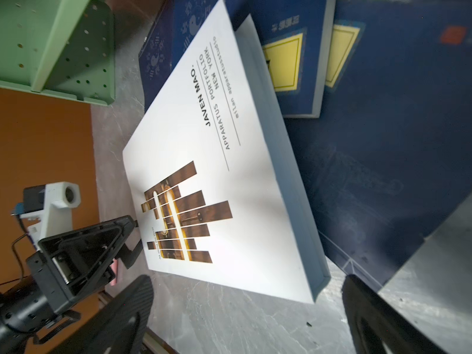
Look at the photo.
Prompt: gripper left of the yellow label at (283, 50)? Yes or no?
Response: Yes

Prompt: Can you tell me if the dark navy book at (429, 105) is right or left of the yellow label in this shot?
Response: Right

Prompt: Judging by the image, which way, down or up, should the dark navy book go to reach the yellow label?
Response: Up

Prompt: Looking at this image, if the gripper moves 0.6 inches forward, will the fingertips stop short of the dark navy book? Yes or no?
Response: Yes

